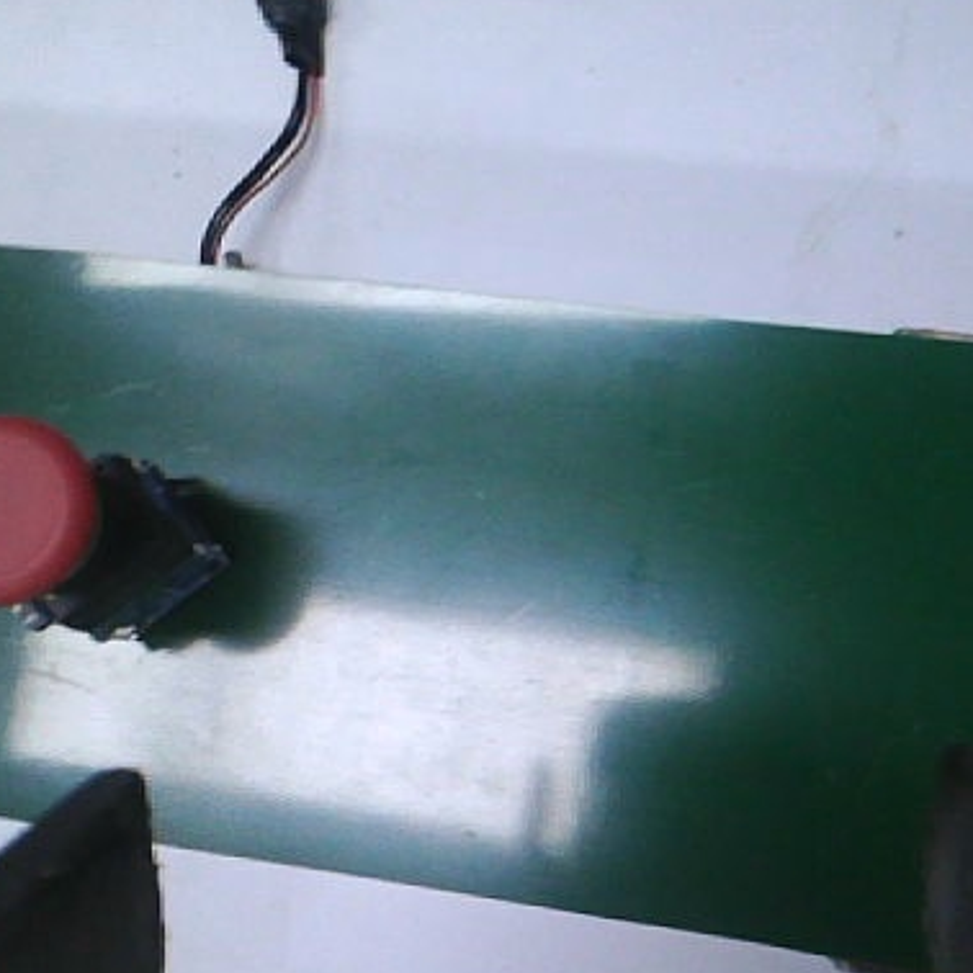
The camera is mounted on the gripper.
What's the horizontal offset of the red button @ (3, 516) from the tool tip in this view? From here, 10.2cm left.
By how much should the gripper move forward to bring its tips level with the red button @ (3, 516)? I'd say 12.2cm.
